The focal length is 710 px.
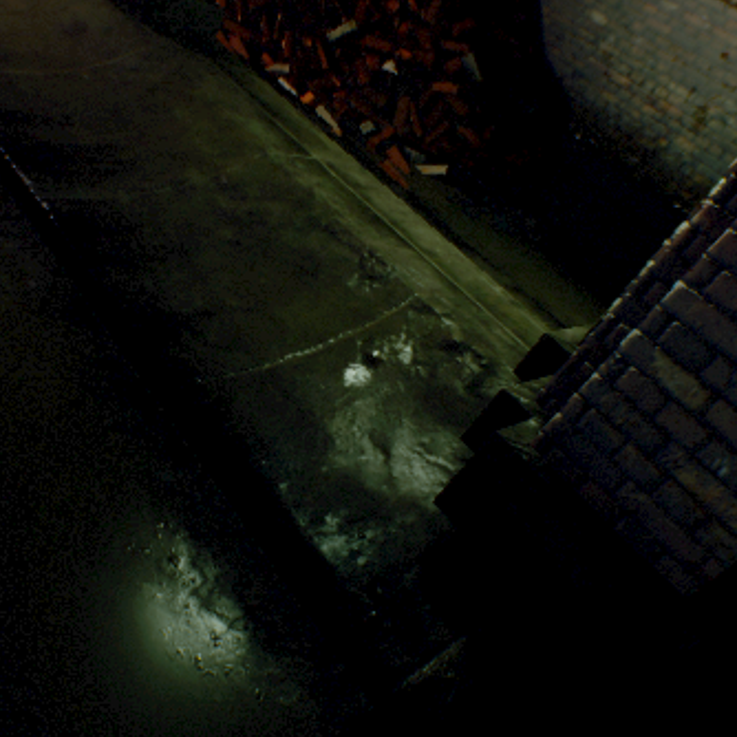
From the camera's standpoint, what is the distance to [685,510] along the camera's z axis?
2300 millimetres

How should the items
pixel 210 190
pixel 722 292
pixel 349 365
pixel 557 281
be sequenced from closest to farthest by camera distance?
pixel 722 292, pixel 349 365, pixel 210 190, pixel 557 281

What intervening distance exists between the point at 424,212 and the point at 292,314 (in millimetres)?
2660

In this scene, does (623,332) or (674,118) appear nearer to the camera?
(623,332)

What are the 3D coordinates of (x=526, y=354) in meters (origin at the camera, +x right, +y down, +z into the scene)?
(0.71, -0.07, 3.47)

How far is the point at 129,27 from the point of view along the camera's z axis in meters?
4.40

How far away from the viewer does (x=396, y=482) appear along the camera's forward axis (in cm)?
271

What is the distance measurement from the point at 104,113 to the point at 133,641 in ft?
10.1

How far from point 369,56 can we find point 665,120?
3034 mm

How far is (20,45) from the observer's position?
13.3 feet

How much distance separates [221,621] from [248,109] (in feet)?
10.5

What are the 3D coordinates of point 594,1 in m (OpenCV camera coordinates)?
(2.30, -3.85, 7.81)

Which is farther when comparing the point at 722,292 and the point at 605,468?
the point at 605,468

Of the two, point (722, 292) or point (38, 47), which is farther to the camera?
point (38, 47)

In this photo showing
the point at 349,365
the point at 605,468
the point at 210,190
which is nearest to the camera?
the point at 605,468

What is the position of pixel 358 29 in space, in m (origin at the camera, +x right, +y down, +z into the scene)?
(-0.15, -3.45, 7.24)

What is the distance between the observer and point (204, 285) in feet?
10.2

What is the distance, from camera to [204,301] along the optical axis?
302 centimetres

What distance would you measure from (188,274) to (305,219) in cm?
75

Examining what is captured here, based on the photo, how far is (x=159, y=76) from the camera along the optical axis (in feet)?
13.6

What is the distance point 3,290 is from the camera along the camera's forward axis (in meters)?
2.63

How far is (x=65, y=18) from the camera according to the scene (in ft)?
14.4

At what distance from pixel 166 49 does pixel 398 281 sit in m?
2.36
